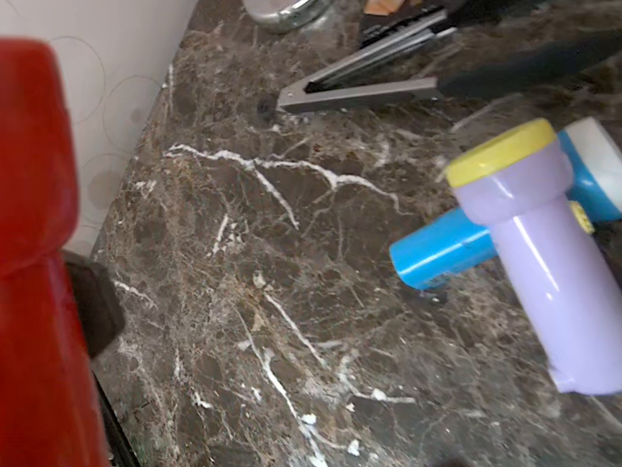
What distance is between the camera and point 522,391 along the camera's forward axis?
1.030 feet

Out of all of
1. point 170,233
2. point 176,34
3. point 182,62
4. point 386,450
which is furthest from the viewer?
point 176,34

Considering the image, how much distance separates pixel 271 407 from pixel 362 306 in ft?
0.355

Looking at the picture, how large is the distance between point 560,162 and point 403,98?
0.462 feet

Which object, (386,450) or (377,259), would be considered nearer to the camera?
(386,450)

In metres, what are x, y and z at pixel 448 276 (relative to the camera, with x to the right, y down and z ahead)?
(0.080, 0.027, 0.348)

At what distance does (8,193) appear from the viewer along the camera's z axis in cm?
6.4

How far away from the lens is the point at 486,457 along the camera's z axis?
0.314m

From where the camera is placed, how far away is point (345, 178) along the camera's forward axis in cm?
41.2

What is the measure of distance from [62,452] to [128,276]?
20.15 inches

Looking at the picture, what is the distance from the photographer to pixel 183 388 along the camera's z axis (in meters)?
0.461

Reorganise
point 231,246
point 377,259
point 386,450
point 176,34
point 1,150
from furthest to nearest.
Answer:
1. point 176,34
2. point 231,246
3. point 377,259
4. point 386,450
5. point 1,150

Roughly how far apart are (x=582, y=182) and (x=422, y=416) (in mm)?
152

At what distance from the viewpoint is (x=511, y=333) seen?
1.063 ft

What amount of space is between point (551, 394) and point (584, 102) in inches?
6.01

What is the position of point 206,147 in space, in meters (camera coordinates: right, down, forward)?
(-0.115, -0.088, 0.525)

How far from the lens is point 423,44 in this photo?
1.295ft

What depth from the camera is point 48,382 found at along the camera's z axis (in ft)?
0.250

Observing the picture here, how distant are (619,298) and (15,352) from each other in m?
0.270

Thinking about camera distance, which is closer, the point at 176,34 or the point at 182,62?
the point at 182,62

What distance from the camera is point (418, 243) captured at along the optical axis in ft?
1.075

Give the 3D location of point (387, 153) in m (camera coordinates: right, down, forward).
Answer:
(0.050, -0.054, 0.397)

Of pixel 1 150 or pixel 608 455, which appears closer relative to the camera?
pixel 1 150
